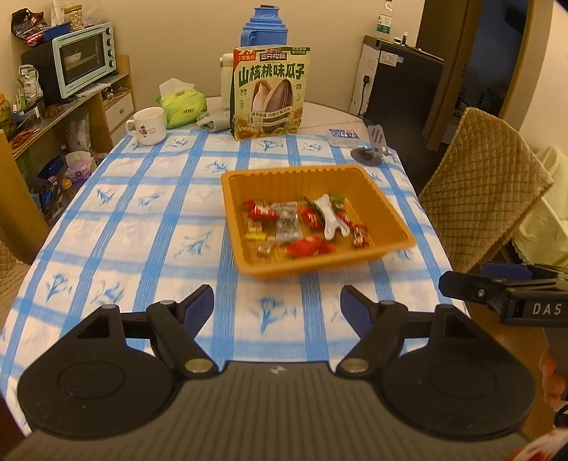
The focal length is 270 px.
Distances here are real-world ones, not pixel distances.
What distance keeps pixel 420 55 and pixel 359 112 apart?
0.387 m

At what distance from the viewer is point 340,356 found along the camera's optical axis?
12.30 inches

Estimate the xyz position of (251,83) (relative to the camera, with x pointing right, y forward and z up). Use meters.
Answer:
(-0.073, 0.550, 0.341)

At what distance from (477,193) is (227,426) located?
97.8cm

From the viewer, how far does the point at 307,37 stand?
101.7 centimetres

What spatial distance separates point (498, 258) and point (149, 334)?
2176 millimetres

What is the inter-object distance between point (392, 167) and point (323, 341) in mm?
507

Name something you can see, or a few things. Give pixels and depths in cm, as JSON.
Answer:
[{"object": "blue flask", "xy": [264, 24], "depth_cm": 54.6}, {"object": "blue-checked cloth", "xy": [170, 198], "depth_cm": 48.0}, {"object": "orange tray", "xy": [376, 202], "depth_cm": 45.5}, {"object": "phone stand", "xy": [372, 149], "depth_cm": 60.6}, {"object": "bench", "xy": [105, 220], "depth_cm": 42.4}, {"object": "white mug", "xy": [148, 126], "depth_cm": 56.9}]

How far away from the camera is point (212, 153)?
0.601m

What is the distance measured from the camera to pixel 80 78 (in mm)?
793

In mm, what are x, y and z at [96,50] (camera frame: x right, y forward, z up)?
(-927, 836, 892)

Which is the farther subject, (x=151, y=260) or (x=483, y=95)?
(x=483, y=95)

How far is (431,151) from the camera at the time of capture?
2.542 metres

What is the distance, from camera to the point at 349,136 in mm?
678

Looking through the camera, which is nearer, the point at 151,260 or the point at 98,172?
the point at 151,260

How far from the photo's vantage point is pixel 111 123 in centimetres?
104.5

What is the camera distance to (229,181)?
438mm

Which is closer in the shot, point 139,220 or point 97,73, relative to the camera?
point 139,220
